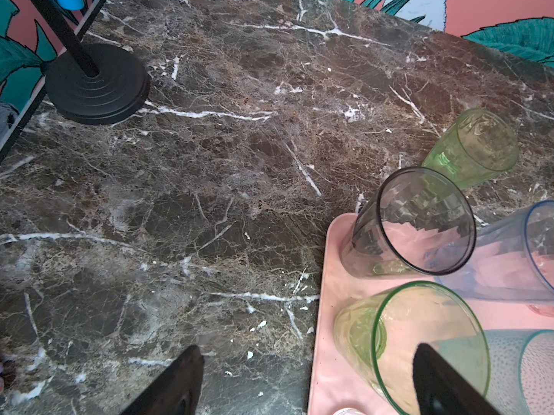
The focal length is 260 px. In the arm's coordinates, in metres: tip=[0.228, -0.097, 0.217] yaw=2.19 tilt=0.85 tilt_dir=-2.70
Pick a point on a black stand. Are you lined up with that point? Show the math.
Black stand: at (96, 78)
Where the gripper would land if lowered vertically: (265, 331)
Error right in the picture ≈ -0.224 m
Error up in the picture ≈ 0.276 m
Picture right, in the arm's axes = (cos(yaw), sin(yaw)) = (cos(2.19), sin(2.19)) = (-0.580, 0.814)
Picture up, in the arm's axes = (-sin(yaw), cos(yaw)) = (-0.814, -0.580)
Move = error right × picture right + error up × picture up = -0.224 × (-0.580, 0.814) + 0.276 × (-0.814, -0.580) = (-0.095, -0.342) m
Target = tip + move = (0.228, -0.097) + (-0.095, -0.342) = (0.133, -0.439) m
Length of the move = √((-0.095)² + (-0.342)²) = 0.355 m
Lined up (within 0.02 m)? 0.355 ≥ 0.02, so no
